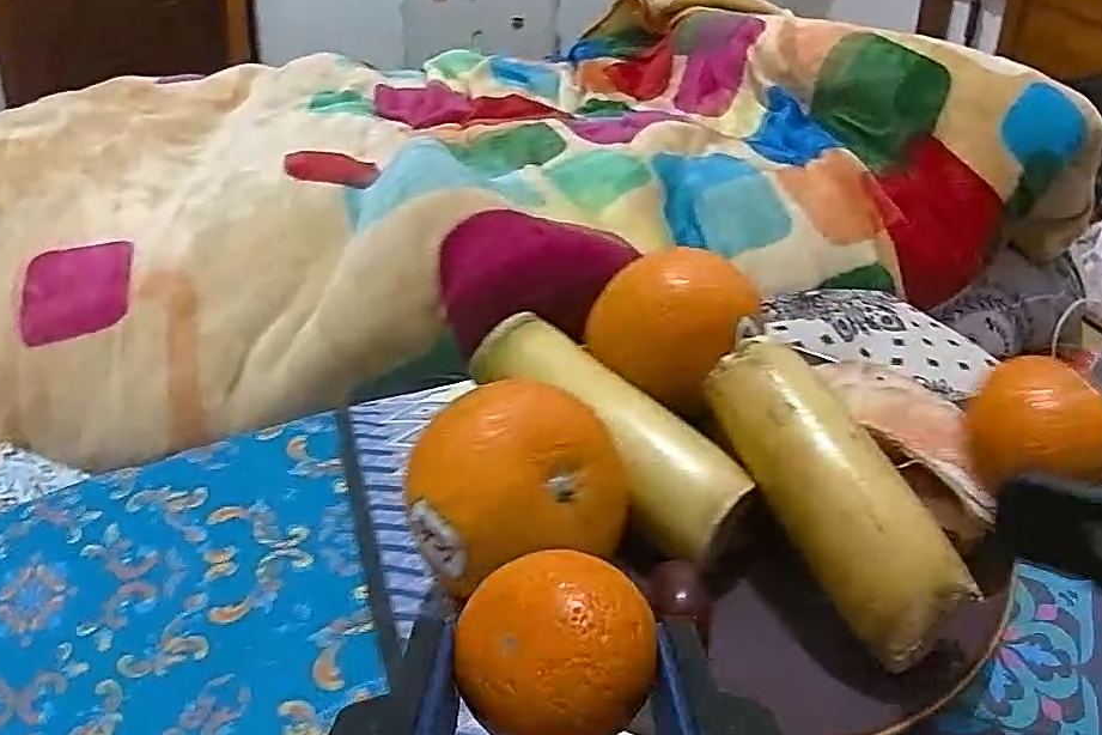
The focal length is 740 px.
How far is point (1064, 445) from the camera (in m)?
0.12
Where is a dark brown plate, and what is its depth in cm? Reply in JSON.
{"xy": [784, 651], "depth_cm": 20.1}
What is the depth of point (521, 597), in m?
0.11
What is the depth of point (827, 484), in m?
0.19
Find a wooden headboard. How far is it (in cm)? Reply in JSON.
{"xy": [1049, 24], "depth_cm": 104.3}
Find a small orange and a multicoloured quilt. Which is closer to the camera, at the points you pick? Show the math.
Small orange: at (558, 635), depth ≈ 10.6 cm
Multicoloured quilt: at (133, 273), depth ≈ 43.2 cm
Compare the depths: 10.6 < 43.2
Closer: small orange
